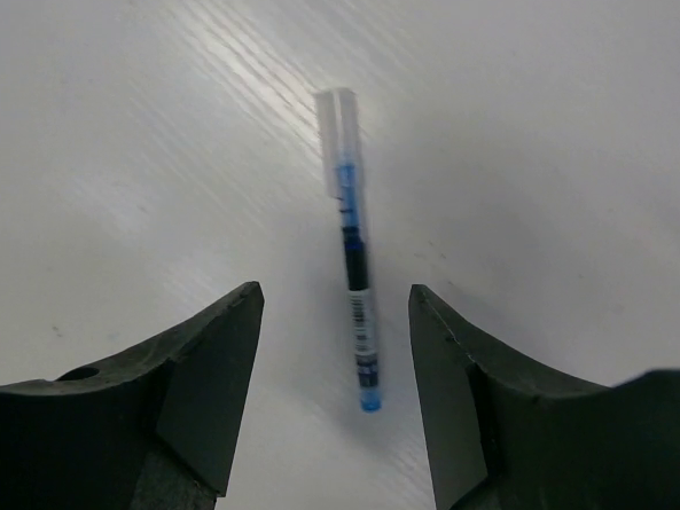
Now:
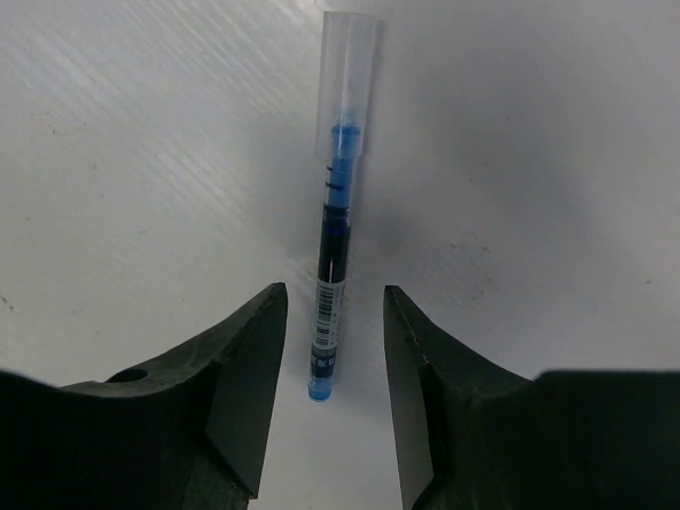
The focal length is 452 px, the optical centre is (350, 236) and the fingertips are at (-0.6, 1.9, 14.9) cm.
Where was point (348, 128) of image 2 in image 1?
[346, 166]
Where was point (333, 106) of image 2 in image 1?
[334, 152]
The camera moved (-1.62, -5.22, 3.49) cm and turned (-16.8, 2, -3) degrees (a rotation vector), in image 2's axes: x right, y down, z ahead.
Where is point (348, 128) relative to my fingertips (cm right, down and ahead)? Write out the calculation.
Same point in image 1: (346, 166)
Lens distortion: small
With the camera's turn undone = (346, 166) rotated by (16.8, -2, 3) degrees = (337, 19)
Shift in y = 19 - 128 = -109 px
Pixels from centre = 19 - 236 = -217 px
Depth = (focal length · move down - pixels from centre · move ahead) / shift = (452 · (-5.22) - (-217) · 3.49) / (-109) = (-2359.44 - (-757.33)) / (-109) = -1602.11 / (-109) = 14.7 cm
Right of the camera = (x - centre x) · depth / focal length = (348 - 350) · 14.7 / 452 = -0.1 cm
Down from the camera = (y - centre y) · depth / focal length = (128 - 236) · 14.7 / 452 = -3.5 cm
From the fingertips = (right, down, depth) - fingertips = (-0.1, -3.5, 14.7) - (-0.6, 1.9, 14.9) = (0.5, -5.4, -0.2) cm
Between the fingers? no
